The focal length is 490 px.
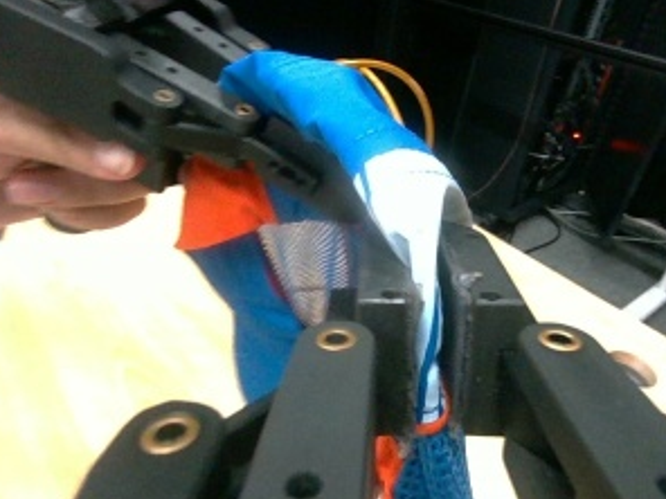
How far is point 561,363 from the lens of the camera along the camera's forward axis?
6.2 centimetres

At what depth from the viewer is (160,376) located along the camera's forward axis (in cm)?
41.6

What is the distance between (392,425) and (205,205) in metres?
0.11

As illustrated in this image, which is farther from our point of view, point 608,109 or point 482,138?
point 608,109

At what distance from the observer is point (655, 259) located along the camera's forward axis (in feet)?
6.03

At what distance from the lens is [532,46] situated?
139.3 centimetres

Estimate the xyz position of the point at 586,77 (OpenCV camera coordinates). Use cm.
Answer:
(100.6, -68.5, 185.3)

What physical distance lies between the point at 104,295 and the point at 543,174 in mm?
1828

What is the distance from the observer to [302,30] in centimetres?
139.6

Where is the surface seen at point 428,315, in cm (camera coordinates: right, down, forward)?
(1.7, 1.1, 8.3)

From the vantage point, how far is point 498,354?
0.248ft

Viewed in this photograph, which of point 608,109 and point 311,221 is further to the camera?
point 608,109

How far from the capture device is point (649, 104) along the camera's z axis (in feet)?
5.02

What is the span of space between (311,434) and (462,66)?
162.3 cm

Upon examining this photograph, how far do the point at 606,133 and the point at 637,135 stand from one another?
0.35m

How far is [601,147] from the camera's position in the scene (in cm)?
191.6

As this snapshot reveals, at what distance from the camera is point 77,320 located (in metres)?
0.46

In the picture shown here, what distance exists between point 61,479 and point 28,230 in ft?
1.08

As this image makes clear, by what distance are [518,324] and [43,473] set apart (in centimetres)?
37.2

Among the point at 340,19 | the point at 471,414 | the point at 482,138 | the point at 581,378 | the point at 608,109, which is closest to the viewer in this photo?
the point at 581,378

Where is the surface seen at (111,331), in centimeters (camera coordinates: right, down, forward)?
(-19.6, 7.3, 45.2)

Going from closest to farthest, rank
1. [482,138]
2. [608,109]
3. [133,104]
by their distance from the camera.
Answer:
[133,104]
[482,138]
[608,109]
